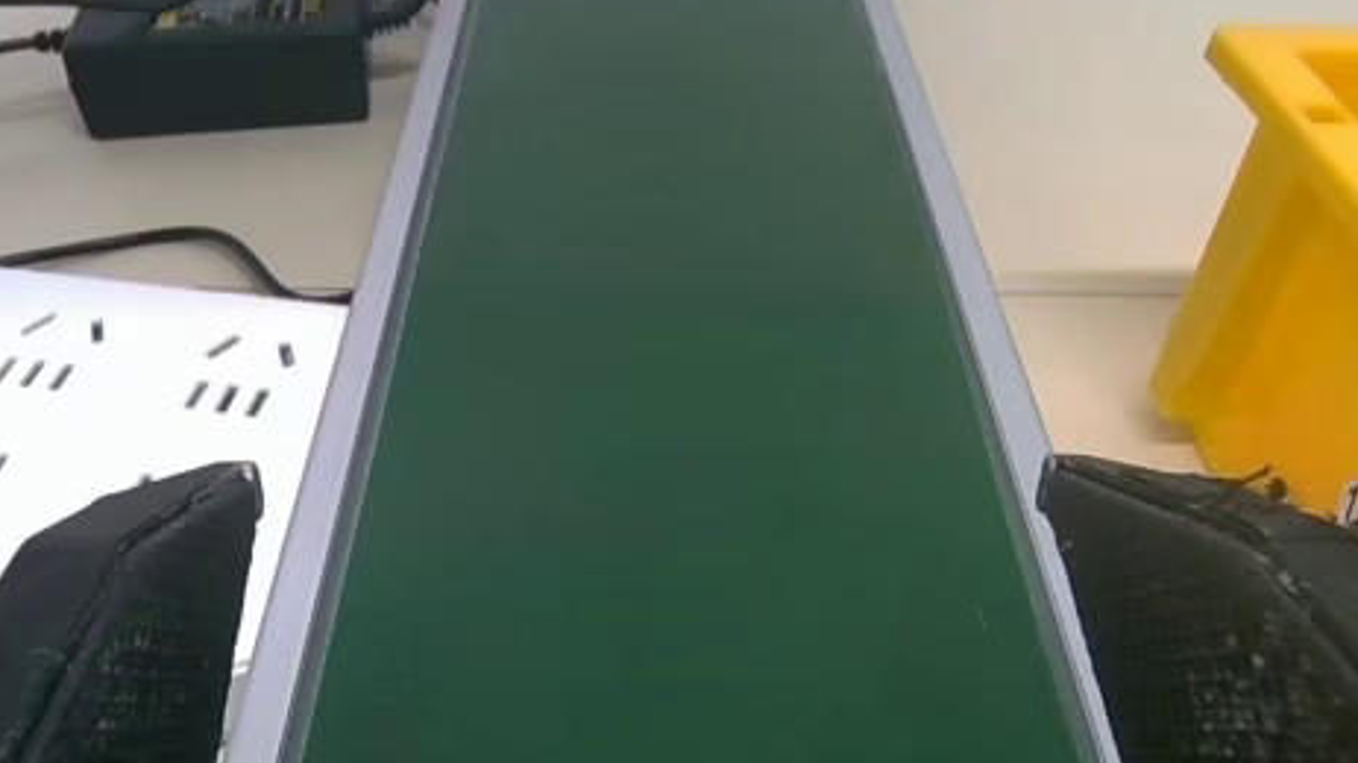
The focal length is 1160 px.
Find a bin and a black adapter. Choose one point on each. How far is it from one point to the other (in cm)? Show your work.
Bin: pixel (1333, 344), depth ≈ 18.8 cm
Black adapter: pixel (271, 51), depth ≈ 34.1 cm
Offset in the image plane ≈ 23.2 cm
Depth offset = 34.1 − 18.8 = 15.3 cm
Straight-line distance = √(offset in the image plane² + depth offset²) = √(23.2² + 15.3²) = 27.8 cm
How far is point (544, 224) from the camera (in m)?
0.184
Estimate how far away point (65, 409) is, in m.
0.227
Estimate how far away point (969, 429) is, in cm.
14.9
